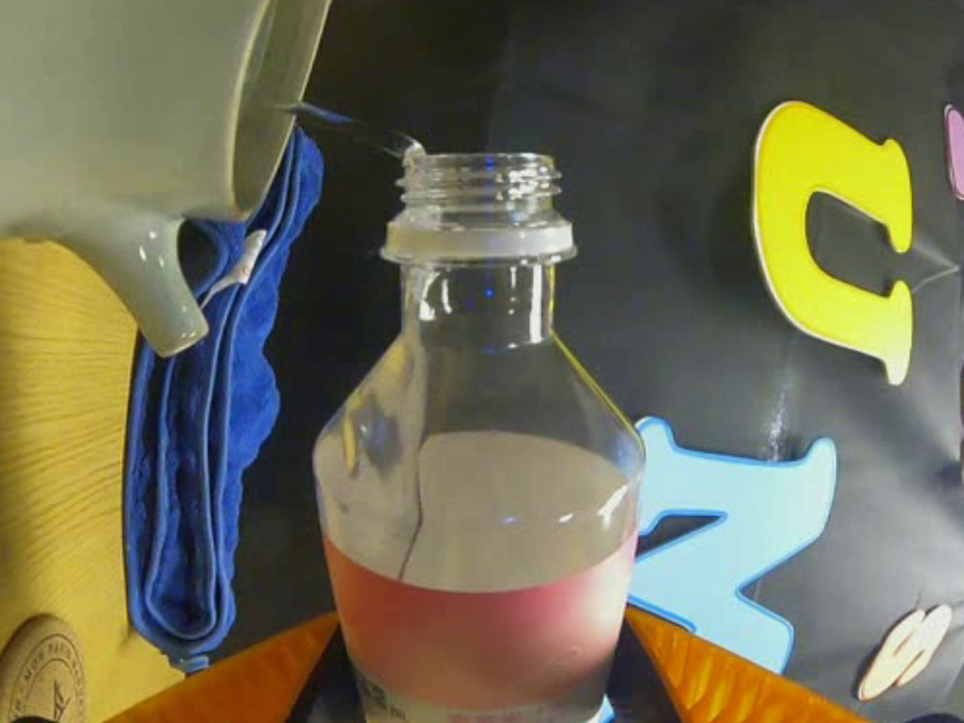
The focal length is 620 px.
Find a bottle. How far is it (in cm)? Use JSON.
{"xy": [472, 450], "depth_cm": 9.0}
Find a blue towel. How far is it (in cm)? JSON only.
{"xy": [206, 392], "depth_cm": 26.5}
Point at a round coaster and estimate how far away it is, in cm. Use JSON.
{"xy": [41, 683], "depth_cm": 13.9}
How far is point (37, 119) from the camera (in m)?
0.058
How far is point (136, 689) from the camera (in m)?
0.255
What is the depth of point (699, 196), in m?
0.604
